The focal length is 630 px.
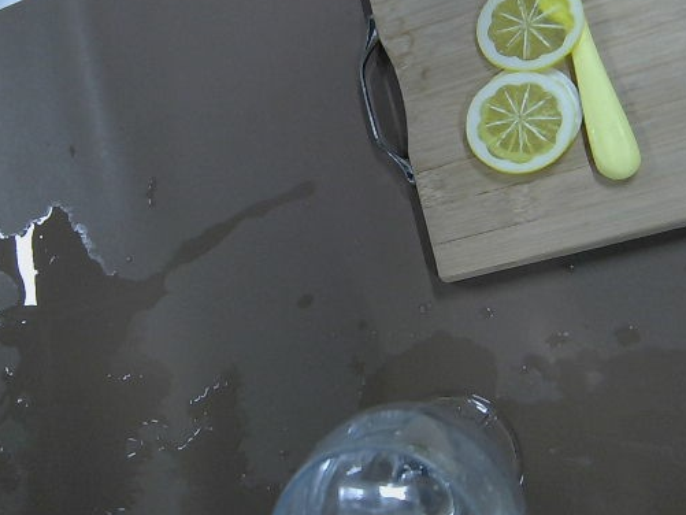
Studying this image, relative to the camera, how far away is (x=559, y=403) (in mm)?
346

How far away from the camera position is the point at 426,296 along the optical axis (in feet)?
1.22

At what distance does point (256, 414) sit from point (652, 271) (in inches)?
9.42

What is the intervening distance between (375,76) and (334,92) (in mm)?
29

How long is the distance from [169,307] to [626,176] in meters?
0.29

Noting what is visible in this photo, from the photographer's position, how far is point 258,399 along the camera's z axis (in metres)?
0.39

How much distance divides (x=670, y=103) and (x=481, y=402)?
0.622 feet

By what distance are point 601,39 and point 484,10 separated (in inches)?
2.66

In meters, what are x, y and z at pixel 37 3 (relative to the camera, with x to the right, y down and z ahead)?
(-0.244, -0.203, 0.490)

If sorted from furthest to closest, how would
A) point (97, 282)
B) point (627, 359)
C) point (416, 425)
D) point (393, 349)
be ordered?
1. point (97, 282)
2. point (393, 349)
3. point (627, 359)
4. point (416, 425)

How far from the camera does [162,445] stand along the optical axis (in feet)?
1.32

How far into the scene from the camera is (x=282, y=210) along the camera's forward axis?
0.41 meters

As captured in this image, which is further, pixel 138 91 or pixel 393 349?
pixel 138 91

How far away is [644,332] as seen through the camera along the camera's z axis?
0.34 meters

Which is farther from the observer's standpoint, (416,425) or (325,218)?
(325,218)

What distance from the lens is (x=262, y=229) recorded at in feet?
1.34

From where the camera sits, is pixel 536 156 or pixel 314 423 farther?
pixel 314 423

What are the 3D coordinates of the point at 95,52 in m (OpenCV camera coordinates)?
(-0.188, -0.155, 0.468)

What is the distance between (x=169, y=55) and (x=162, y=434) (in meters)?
0.26

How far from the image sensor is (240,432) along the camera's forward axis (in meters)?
0.39

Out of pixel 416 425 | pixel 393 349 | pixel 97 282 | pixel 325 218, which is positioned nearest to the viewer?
pixel 416 425

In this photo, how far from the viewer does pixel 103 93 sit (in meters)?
0.46

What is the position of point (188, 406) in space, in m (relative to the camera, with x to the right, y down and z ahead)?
(-0.098, 0.094, 0.402)
